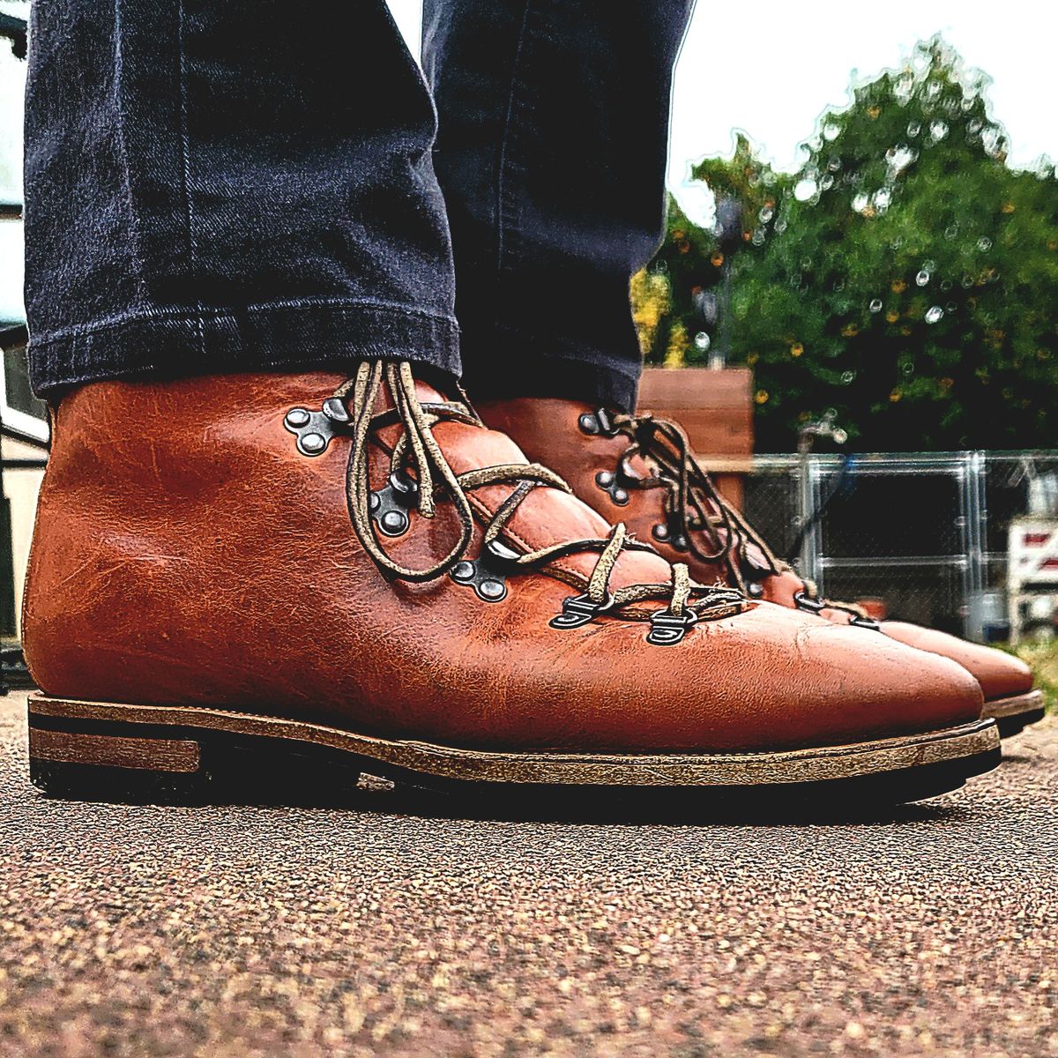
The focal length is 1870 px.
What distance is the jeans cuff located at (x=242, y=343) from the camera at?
59.7 cm
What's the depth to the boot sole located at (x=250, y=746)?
59.8 cm
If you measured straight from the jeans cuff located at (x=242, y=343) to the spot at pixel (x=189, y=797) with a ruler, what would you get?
14.6 cm
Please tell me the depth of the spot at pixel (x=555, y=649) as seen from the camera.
58.4 cm
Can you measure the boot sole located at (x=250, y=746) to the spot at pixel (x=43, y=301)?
16.3 cm
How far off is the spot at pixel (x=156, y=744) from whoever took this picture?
59.8 cm
